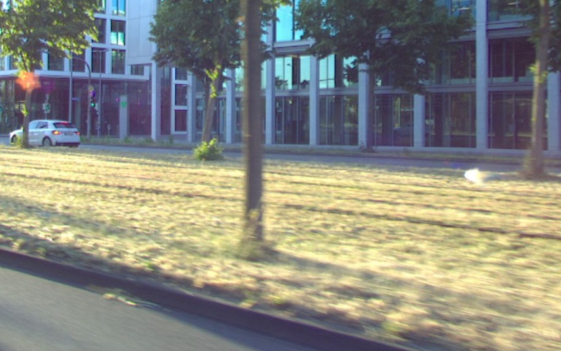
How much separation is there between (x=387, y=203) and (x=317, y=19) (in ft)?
70.0

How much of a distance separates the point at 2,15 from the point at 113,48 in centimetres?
4780

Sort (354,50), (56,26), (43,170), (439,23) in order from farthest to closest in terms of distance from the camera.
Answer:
(354,50), (439,23), (56,26), (43,170)

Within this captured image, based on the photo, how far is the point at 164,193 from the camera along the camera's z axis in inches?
451

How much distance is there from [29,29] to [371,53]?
15.8 m

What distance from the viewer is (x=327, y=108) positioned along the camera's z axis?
46.9 m

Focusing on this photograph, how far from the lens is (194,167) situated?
18395 millimetres

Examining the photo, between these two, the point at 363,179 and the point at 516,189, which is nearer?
the point at 516,189

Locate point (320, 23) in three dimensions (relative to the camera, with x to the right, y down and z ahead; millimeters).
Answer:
(1903, -7019, 30209)

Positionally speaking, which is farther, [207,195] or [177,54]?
[177,54]

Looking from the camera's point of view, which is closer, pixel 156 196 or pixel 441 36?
pixel 156 196

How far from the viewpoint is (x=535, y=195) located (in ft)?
39.2

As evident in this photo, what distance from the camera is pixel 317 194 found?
452 inches

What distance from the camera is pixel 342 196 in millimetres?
11438

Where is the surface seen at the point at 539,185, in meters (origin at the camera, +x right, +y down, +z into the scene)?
(5.37, 0.14, 14.45)

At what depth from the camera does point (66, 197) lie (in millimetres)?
10611

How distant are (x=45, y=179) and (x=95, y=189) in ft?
8.23

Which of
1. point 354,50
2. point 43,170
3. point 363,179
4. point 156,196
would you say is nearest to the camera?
point 156,196

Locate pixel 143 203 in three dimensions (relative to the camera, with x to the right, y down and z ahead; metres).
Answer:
(-2.23, 0.44, 10.23)

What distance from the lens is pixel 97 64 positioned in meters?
71.2

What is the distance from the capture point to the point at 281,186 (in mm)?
12916

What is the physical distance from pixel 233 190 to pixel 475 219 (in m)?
4.65

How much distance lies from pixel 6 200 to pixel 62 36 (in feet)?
54.1
